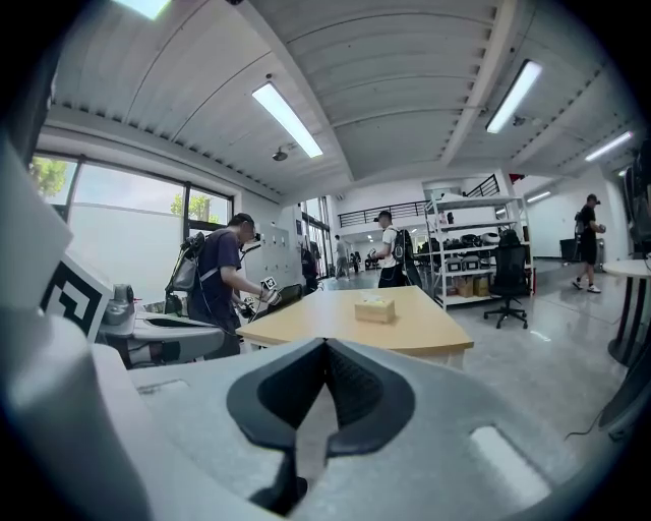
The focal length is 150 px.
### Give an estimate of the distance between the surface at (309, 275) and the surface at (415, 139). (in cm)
334.2 cm.

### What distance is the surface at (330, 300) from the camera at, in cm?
116.4 cm.

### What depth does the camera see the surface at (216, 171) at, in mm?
1844 mm.

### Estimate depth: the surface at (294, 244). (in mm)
3899 mm.

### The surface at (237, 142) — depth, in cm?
159.5 cm.

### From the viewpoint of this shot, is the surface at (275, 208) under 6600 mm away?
Yes.

